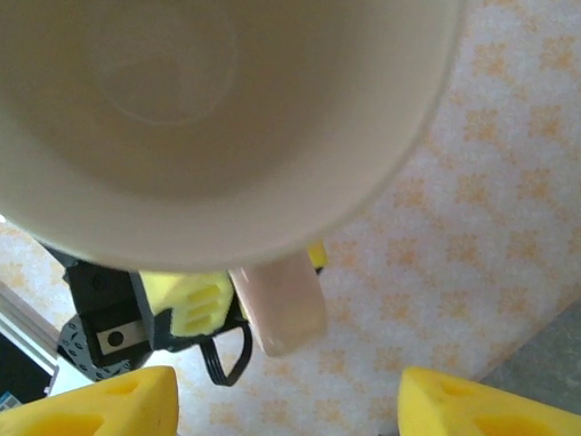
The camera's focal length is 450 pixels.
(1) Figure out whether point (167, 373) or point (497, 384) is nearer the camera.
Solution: point (167, 373)
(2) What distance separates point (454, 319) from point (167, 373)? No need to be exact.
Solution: 29in
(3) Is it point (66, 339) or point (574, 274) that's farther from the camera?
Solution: point (574, 274)
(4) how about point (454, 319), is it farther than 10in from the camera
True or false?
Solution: true
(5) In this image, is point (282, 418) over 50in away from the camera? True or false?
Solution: false
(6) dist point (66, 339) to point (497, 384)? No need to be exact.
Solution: 24in
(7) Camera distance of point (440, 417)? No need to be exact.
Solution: 3in
